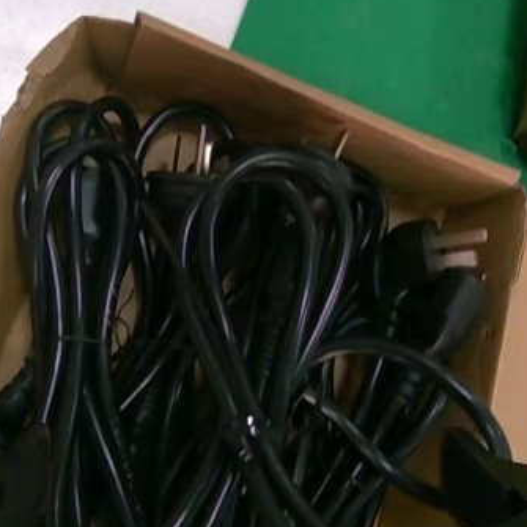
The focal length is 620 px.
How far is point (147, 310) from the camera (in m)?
0.254
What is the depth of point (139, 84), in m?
0.271
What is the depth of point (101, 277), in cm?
23.2
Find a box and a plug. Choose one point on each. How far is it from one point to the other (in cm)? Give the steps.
Box: pixel (150, 62), depth ~ 25.4 cm
Plug: pixel (414, 254), depth ~ 26.5 cm
Difference in the image plane ~ 13.8 cm
Depth difference = 26.5 - 25.4 = 1.1 cm
Distance = sqrt(difference in the image plane**2 + depth difference**2) = sqrt(13.8**2 + 1.1**2) = 13.8 cm
